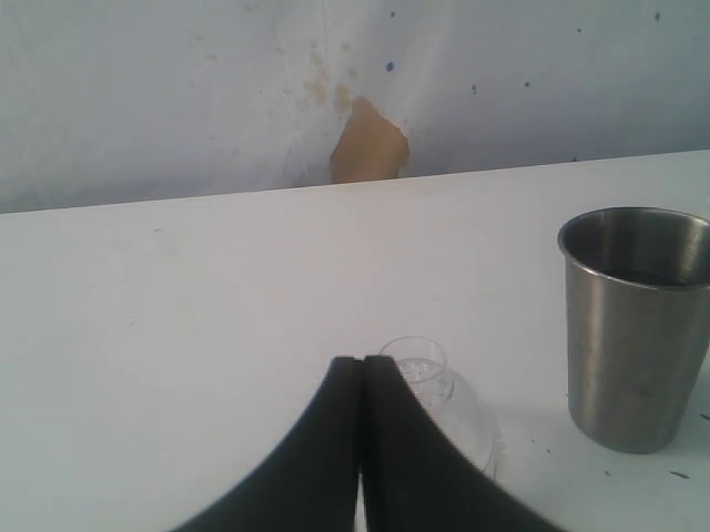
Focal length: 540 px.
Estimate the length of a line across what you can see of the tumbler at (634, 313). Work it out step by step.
Actual span: about 14.2 cm
Edges: (634, 207), (634, 452)
Span in the image = 452 - 207 = 245 px
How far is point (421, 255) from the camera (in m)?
0.545
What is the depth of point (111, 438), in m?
0.373
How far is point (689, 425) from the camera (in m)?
0.335
